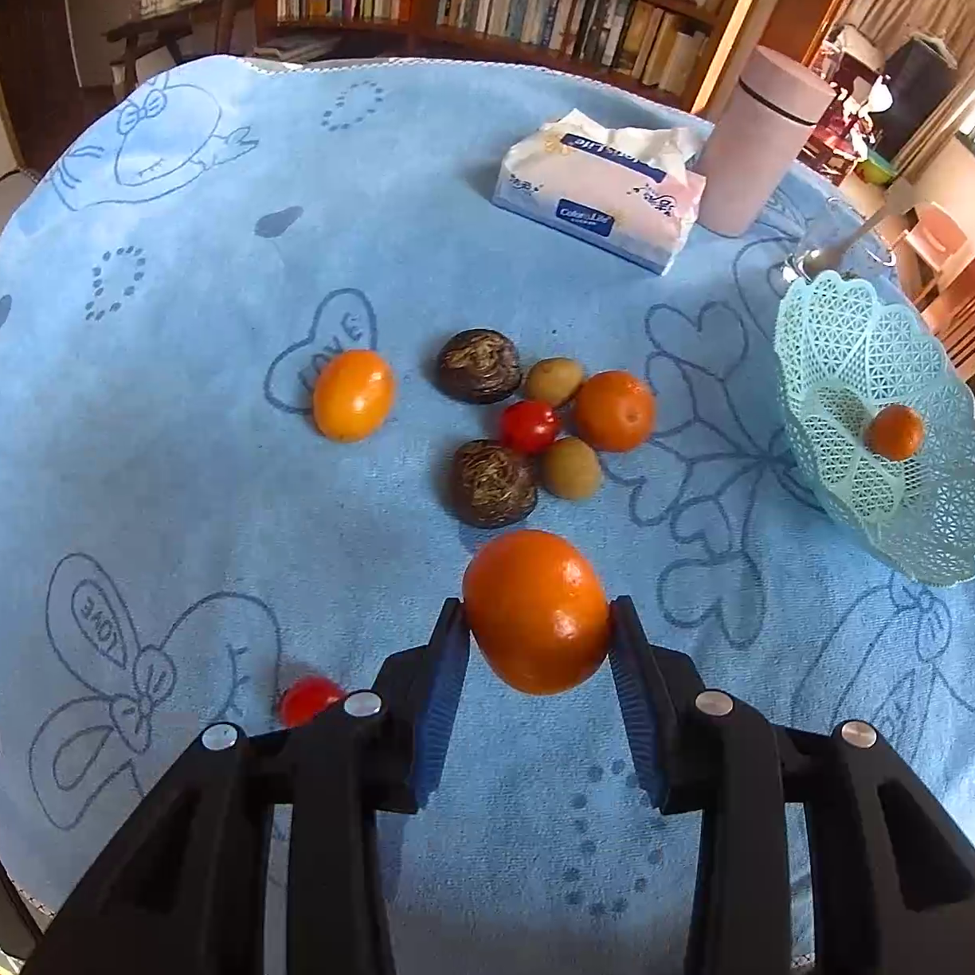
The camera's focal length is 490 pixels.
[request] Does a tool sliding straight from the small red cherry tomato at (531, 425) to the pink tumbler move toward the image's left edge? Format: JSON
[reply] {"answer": "no"}
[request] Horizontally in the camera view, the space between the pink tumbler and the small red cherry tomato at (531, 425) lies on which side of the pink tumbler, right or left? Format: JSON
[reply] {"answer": "left"}
